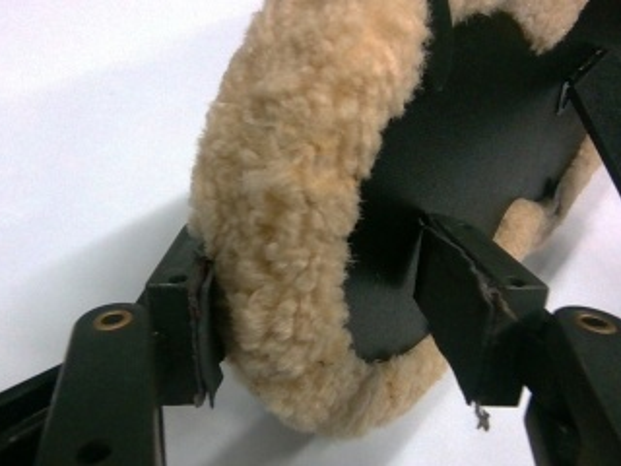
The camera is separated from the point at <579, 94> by 142 millimetres.
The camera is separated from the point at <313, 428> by 94 millimetres.
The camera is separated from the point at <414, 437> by 133 millimetres.
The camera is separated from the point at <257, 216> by 76 millimetres.
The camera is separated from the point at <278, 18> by 73 millimetres.
